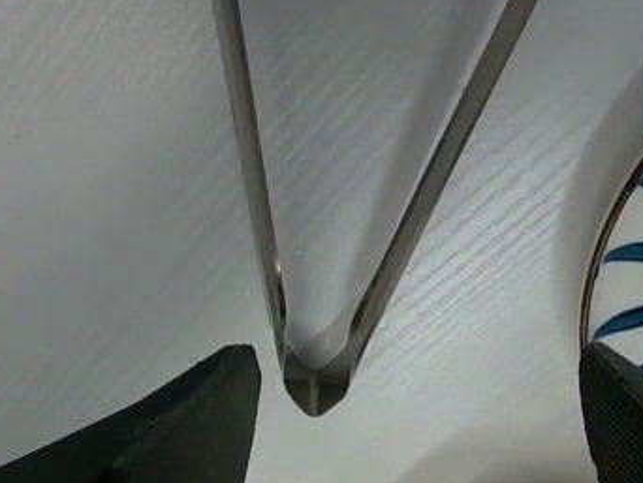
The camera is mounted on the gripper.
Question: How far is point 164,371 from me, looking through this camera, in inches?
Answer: 10.1 inches

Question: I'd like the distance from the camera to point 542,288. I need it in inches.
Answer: 9.3 inches

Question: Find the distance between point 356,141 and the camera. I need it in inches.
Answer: 8.6 inches

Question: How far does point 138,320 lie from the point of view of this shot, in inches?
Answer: 9.8 inches

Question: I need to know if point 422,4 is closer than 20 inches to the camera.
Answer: yes

